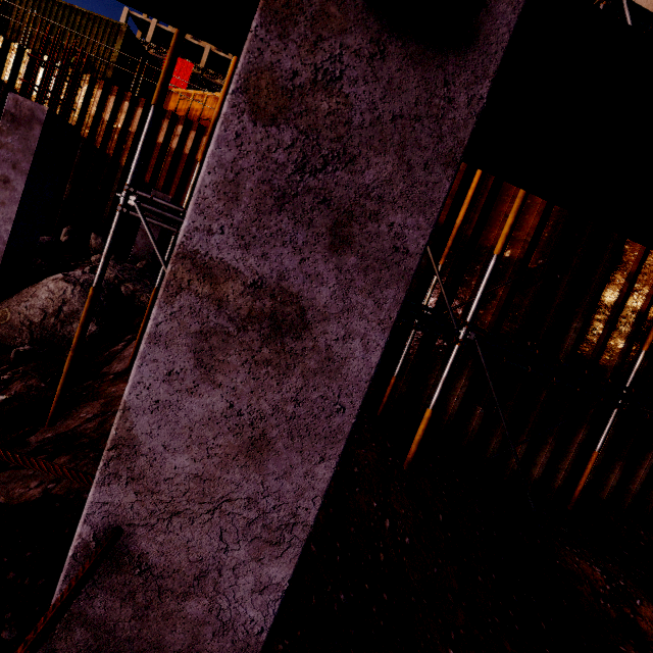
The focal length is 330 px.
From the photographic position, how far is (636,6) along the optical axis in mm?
3578

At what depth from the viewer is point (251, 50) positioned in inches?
30.9

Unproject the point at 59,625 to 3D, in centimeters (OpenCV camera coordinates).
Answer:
(-74, 83, 91)

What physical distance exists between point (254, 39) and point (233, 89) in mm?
126

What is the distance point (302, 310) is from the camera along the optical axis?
2.83 ft

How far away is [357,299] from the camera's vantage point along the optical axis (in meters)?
0.87

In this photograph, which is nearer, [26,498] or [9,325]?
[26,498]

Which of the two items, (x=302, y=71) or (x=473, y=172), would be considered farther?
(x=473, y=172)

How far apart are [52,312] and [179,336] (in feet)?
21.0

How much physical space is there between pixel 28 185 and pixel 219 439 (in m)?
6.90

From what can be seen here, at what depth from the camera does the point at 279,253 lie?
842 millimetres

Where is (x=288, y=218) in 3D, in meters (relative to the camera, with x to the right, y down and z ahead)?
(-0.10, -0.28, 0.83)

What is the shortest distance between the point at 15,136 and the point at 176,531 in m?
7.19

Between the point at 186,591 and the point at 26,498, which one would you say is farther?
the point at 26,498

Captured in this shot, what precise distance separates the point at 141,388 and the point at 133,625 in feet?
2.28

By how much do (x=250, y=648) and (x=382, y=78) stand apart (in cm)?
162

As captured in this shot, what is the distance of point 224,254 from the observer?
83 centimetres

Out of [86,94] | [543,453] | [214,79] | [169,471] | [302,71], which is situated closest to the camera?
[302,71]

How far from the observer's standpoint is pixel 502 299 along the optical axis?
5.54 metres

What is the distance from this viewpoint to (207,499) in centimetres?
90

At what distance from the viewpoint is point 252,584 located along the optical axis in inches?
37.0

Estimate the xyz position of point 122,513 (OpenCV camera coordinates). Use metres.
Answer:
(-0.55, 0.51, 0.89)

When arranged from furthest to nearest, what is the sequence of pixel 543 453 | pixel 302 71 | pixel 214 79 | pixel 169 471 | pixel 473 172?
pixel 214 79, pixel 543 453, pixel 473 172, pixel 169 471, pixel 302 71
